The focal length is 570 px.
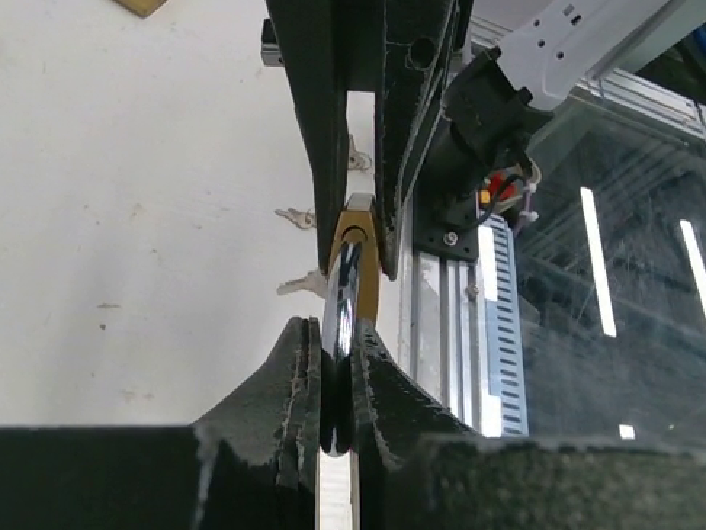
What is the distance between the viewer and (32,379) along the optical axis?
1.201 ft

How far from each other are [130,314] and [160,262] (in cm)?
4.9

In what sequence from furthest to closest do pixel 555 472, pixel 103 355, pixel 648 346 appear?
1. pixel 648 346
2. pixel 103 355
3. pixel 555 472

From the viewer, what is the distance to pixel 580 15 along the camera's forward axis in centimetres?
43.5

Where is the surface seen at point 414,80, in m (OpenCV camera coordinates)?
(0.018, -0.055, 0.171)

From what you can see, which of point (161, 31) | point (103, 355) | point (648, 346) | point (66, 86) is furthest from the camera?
point (648, 346)

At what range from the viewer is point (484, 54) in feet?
1.595

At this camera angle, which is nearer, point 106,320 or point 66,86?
point 106,320

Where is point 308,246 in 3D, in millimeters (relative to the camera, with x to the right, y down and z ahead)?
(-39, -17, 500)

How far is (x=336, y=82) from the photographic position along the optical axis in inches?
6.91

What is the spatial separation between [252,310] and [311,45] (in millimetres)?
309

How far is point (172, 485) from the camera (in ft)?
0.134

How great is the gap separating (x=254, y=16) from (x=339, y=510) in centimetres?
50.0

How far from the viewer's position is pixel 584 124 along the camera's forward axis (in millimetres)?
775

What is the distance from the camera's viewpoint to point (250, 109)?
547 mm

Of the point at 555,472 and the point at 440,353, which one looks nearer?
the point at 555,472

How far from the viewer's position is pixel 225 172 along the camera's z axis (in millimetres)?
503

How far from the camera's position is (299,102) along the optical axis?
0.178 meters

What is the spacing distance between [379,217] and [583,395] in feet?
1.424

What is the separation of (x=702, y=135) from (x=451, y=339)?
0.629 meters

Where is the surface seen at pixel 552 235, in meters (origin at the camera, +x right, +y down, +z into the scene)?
(0.221, -0.032, 0.638)

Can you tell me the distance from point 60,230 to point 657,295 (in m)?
0.619
